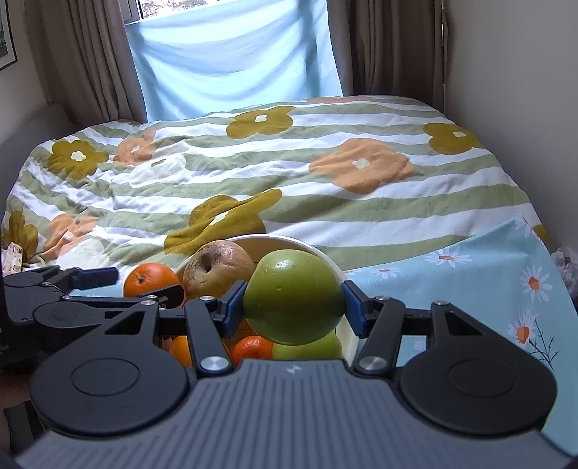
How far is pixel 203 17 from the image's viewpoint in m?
1.052

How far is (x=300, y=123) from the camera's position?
0.939 metres

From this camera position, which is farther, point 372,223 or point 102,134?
point 102,134

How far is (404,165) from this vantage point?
0.699m

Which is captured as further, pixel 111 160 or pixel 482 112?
pixel 111 160

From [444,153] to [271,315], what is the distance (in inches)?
32.16

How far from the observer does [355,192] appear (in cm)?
64.5

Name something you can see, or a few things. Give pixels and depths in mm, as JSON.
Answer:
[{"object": "daisy-print cloth", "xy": [470, 289], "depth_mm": 241}]

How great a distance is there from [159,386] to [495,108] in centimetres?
117.4

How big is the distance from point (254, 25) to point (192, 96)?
53.4 centimetres

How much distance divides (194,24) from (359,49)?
869 millimetres

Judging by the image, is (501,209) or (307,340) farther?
(501,209)

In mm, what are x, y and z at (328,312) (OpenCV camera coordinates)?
(17, 41, 116)

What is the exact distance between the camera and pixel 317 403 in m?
0.045

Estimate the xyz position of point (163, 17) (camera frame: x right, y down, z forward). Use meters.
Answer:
(-0.693, -1.101, 1.013)

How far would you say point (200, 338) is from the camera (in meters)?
0.069

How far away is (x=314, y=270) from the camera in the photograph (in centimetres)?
12.1

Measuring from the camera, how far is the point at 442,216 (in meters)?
0.544
